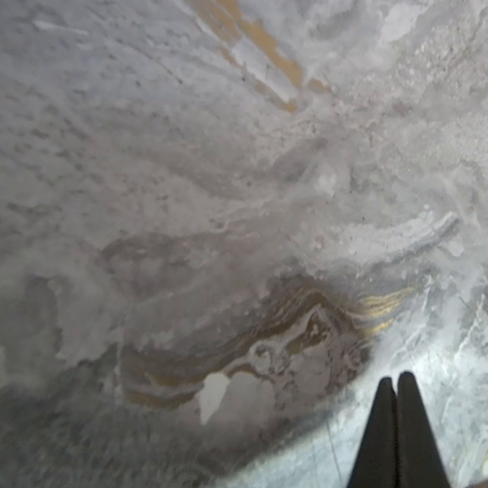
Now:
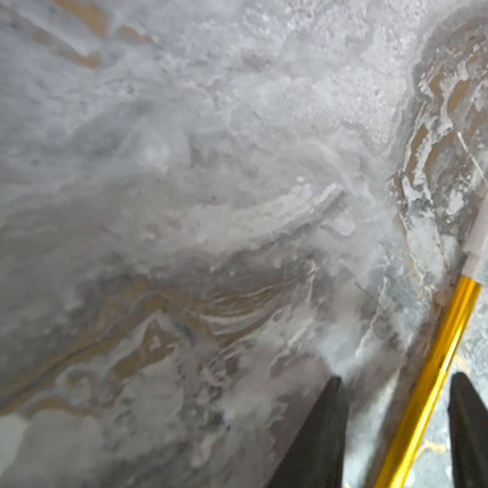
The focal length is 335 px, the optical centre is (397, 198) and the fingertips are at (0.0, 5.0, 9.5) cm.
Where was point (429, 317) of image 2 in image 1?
out of view
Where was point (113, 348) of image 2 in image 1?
[287, 330]
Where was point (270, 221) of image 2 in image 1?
[401, 240]
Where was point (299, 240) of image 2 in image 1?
[421, 257]
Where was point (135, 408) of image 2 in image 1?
[297, 379]
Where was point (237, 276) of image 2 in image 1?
[374, 283]
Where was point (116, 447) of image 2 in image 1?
[282, 407]
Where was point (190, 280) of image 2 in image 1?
[342, 283]
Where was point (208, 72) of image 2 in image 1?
[367, 116]
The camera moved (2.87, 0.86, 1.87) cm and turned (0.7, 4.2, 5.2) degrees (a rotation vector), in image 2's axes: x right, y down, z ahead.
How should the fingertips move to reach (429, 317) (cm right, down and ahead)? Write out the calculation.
Same point in image 1: out of view, so can't triangulate
Depth by eye ≈ 11.1 cm
Right of the camera ≈ 1.0 cm
Down from the camera ≈ 3.7 cm
From the fingertips = (right, down, depth) - fingertips = (1.0, 3.7, 11.1) - (0.0, 5.0, 9.5) = (1.0, -1.3, 1.6) cm
Between the fingers? no
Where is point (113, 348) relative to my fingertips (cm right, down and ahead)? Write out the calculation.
Same point in image 1: (287, 330)
Lens distortion: small
Without the rotation = (287, 330) rotated by (-0.7, -4.2, -5.2) degrees = (272, 349)
Disparity in x = 272 - 113 = 159 px
Pixels from centre = 272 - 397 = -125 px
Depth = (focal length * move right - pixels from centre * move ahead) / disparity = (335 * 2.87 - (-125) * 1.87) / 159 = (961.45 - (-233.75)) / 159 = 1195.2 / 159 = 7.5 cm
Right of the camera ≈ -6.4 cm
Down from the camera ≈ 3.2 cm
From the fingertips = (right, down, depth) - fingertips = (-6.4, 3.2, 7.5) - (0.0, 5.0, 9.5) = (-6.4, -1.8, -2.0) cm
Between the fingers? no
